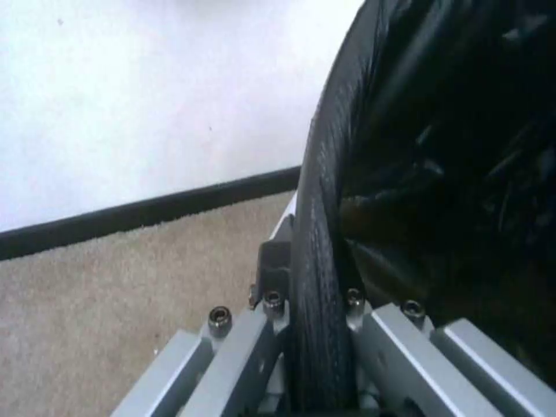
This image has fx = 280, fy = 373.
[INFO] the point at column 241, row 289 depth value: 0.57 m
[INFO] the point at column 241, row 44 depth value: 0.46 m
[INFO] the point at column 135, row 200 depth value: 0.58 m
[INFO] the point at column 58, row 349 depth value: 0.47 m
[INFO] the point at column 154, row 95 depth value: 0.46 m
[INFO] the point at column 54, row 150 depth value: 0.46 m
